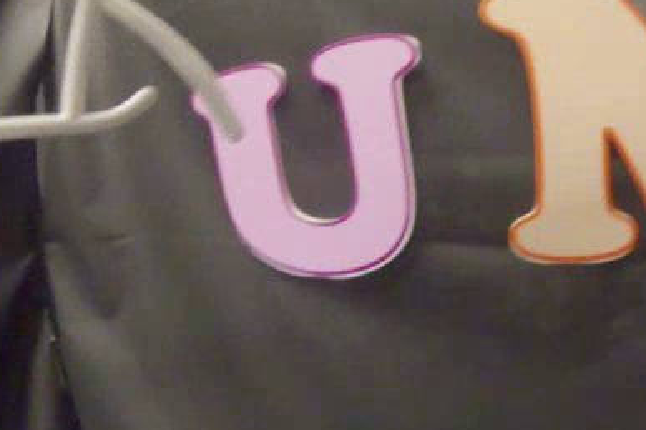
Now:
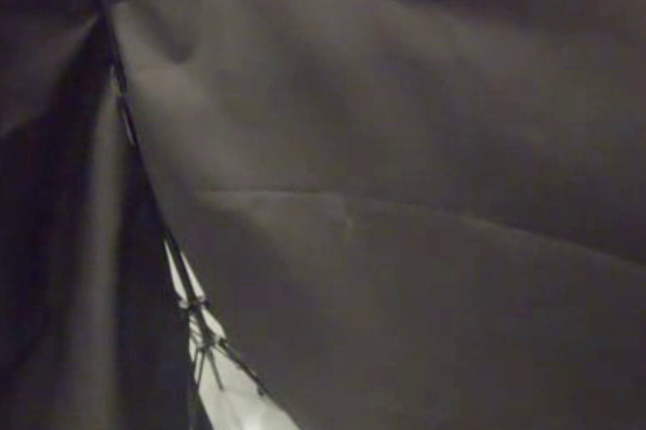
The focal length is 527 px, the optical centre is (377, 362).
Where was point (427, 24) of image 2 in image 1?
[318, 306]
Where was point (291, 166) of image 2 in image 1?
[205, 429]
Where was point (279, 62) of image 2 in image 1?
[192, 333]
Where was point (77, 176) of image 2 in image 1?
[18, 413]
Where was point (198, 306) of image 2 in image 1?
out of view
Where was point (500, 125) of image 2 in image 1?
[379, 407]
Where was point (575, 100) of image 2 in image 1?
[441, 385]
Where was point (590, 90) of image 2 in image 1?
[454, 376]
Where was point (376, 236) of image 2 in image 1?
out of view
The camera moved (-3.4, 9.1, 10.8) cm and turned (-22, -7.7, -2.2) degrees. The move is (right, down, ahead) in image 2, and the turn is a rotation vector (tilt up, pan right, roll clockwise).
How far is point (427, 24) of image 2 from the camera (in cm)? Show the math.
In image 1: (318, 306)
Lens distortion: too large to triangulate
Depth ≈ 40.3 cm
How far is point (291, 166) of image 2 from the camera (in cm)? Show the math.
In image 1: (205, 429)
Lens distortion: too large to triangulate
Depth ≈ 57.2 cm
